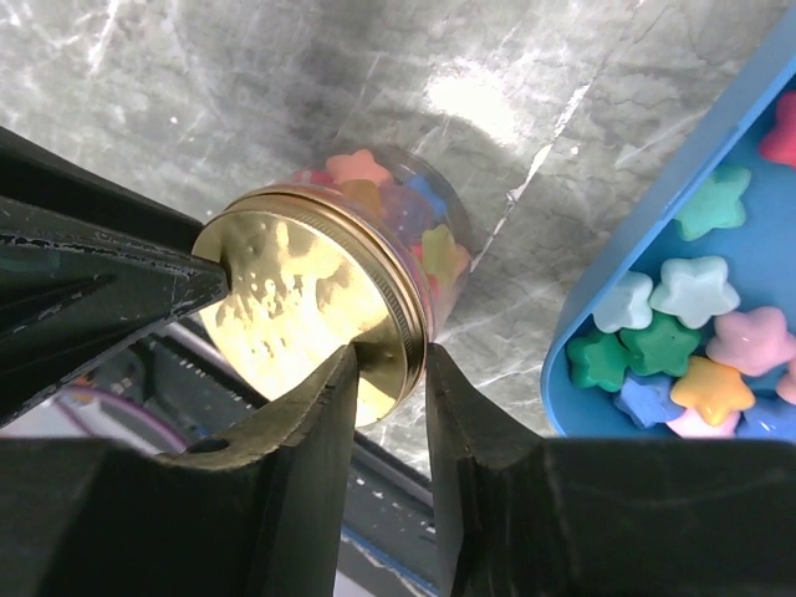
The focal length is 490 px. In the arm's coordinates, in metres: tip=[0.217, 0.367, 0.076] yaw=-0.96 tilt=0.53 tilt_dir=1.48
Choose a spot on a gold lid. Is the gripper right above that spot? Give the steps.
Gold lid: pixel (319, 286)
Where the gripper would land: (389, 356)
Error right in the picture ≈ -0.020 m
Error up in the picture ≈ 0.022 m
Picture right, in the arm's axes = (cos(yaw), sin(yaw)) = (cos(-0.96), sin(-0.96)) = (0.574, -0.819)
Picture up, in the arm's axes = (-sin(yaw), cos(yaw)) = (0.819, 0.574)
Move = error right × picture right + error up × picture up = -0.020 × (0.574, -0.819) + 0.022 × (0.819, 0.574) = (0.007, 0.029) m
Target = tip + move = (0.217, 0.367) + (0.007, 0.029) = (0.224, 0.396) m
Distance to move = √(0.007² + 0.029²) = 0.030 m
Lined up (within 0.02 m)? 0.030 ≥ 0.02, so no
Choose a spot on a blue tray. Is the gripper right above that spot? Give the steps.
Blue tray: pixel (728, 136)
Where the gripper would land: (389, 356)
Error right in the picture ≈ 0.073 m
Error up in the picture ≈ 0.069 m
Picture right, in the arm's axes = (cos(yaw), sin(yaw)) = (cos(-0.96), sin(-0.96)) = (0.574, -0.819)
Picture up, in the arm's axes = (-sin(yaw), cos(yaw)) = (0.819, 0.574)
Move = error right × picture right + error up × picture up = 0.073 × (0.574, -0.819) + 0.069 × (0.819, 0.574) = (0.098, -0.020) m
Target = tip + move = (0.217, 0.367) + (0.098, -0.020) = (0.315, 0.347) m
Distance to move = √(0.098² + (-0.020)²) = 0.100 m
Lined up (within 0.02 m)? 0.100 ≥ 0.02, so no
